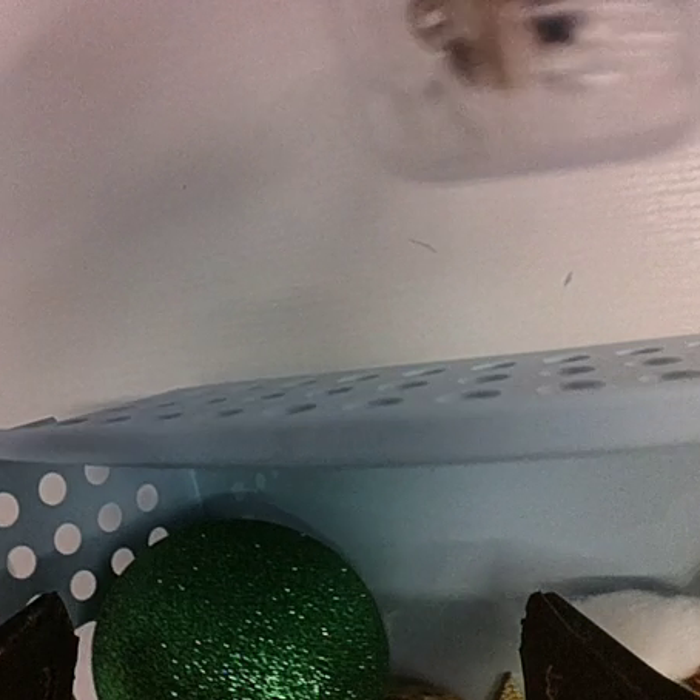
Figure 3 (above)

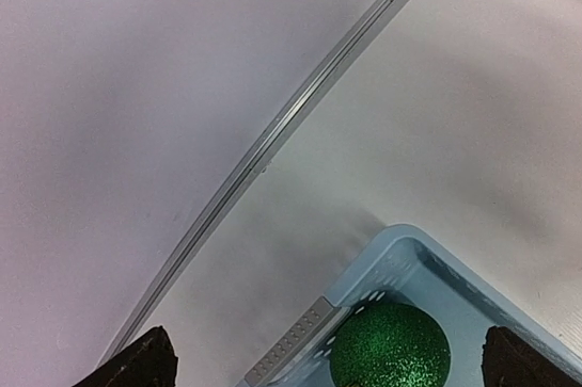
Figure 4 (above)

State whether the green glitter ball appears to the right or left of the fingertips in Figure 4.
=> Right.
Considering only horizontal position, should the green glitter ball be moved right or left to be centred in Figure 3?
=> Right.
